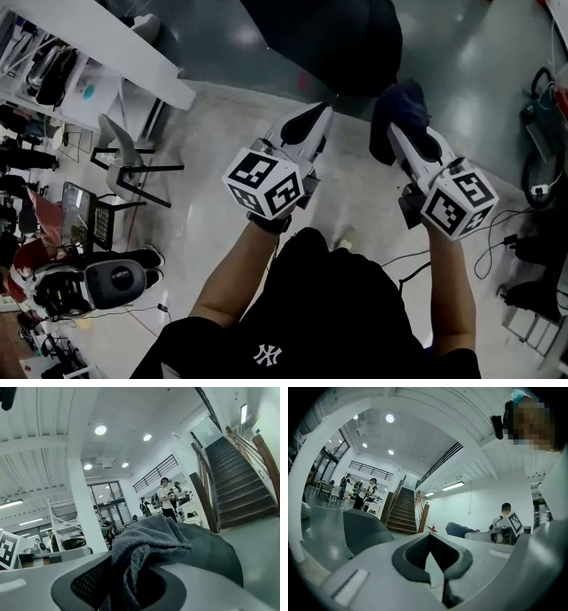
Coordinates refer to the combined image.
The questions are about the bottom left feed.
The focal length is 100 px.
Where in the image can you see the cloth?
(145,542)

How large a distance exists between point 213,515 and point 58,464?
343.9 cm

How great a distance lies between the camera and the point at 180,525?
0.921 m

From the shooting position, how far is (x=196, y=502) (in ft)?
6.842

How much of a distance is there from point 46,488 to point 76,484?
6.096 feet

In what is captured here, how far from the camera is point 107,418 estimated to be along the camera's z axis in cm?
402.8

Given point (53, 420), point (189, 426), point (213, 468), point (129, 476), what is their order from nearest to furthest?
1. point (53, 420)
2. point (213, 468)
3. point (189, 426)
4. point (129, 476)

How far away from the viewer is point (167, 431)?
20.104ft

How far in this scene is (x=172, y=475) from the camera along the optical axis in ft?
21.837

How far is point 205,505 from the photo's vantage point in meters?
1.956

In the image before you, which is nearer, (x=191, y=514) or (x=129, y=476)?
(x=191, y=514)

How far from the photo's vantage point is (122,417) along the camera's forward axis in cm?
432.6

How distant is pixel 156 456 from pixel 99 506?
18.184 ft

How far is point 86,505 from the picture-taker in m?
1.521

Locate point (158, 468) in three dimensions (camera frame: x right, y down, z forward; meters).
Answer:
(1.339, -2.183, 7.289)

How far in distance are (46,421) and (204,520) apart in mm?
3262

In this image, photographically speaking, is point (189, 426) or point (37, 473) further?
point (189, 426)

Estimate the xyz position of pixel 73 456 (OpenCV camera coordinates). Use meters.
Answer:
(-1.228, -0.822, 1.637)
